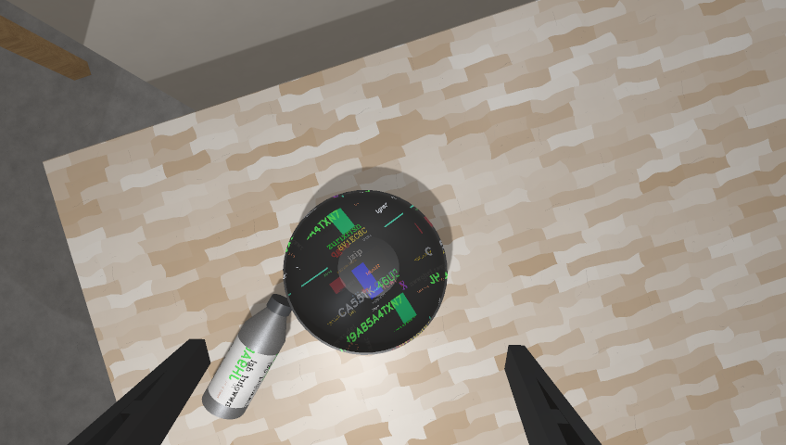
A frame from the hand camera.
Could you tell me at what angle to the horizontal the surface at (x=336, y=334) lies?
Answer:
~52 deg
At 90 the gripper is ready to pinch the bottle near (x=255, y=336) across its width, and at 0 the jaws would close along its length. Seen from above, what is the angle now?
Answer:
~61 deg
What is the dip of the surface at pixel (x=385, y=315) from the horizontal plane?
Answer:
~34 deg
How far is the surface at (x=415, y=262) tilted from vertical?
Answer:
~57 deg
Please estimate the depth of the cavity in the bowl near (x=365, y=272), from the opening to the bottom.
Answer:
~0.050 metres
